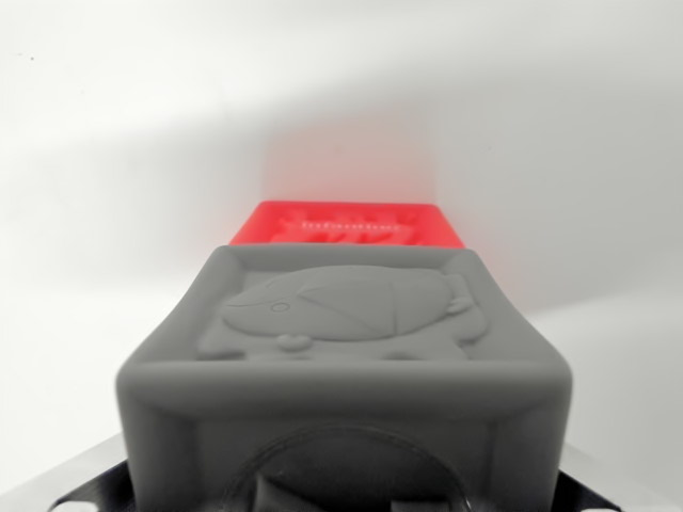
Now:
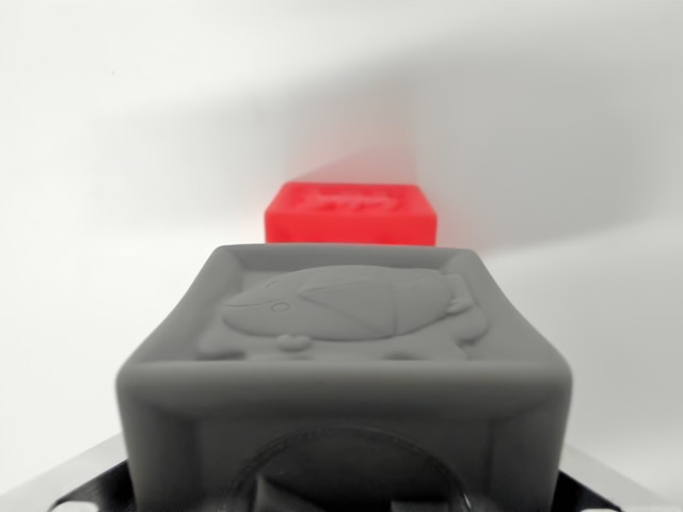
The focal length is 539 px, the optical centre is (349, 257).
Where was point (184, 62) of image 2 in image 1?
[122, 41]
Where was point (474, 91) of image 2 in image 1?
[514, 79]
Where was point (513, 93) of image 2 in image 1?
[567, 82]
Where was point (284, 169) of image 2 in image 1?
[260, 183]
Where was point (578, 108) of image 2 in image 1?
[654, 102]
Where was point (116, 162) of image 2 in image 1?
[38, 175]
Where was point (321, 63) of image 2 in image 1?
[308, 41]
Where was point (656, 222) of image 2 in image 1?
out of view
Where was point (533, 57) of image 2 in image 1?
[595, 32]
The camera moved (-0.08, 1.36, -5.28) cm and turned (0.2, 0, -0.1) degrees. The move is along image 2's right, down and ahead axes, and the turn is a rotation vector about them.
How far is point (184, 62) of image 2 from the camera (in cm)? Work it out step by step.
Same point in image 1: (122, 41)
Lens distortion: small
With the camera's turn undone = (122, 41) rotated by (-0.2, 0, 0.1) degrees = (123, 43)
Shift in x = 123 - 184 = -61 px
Pixels from centre = 123 - 349 = -226 px
Depth = (focal length × move right - pixels from centre × move ahead) / shift = (539 × (-0.08) - (-226) × (-5.28)) / (-61) = (-43.12 - 1193.28) / (-61) = -1236.4 / (-61) = 20.3 cm
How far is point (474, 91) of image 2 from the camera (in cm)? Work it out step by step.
Same point in image 1: (514, 79)
Lens distortion: small
With the camera's turn undone = (514, 79) rotated by (-0.2, 0, 0.1) degrees = (514, 81)
Shift in x = 514 - 474 = 40 px
Pixels from centre = 514 - 349 = 165 px
Depth = (focal length × move right - pixels from centre × move ahead) / shift = (539 × (-0.08) - 165 × (-5.28)) / 40 = (-43.12 - (-871.2)) / 40 = 828.08 / 40 = 20.7 cm
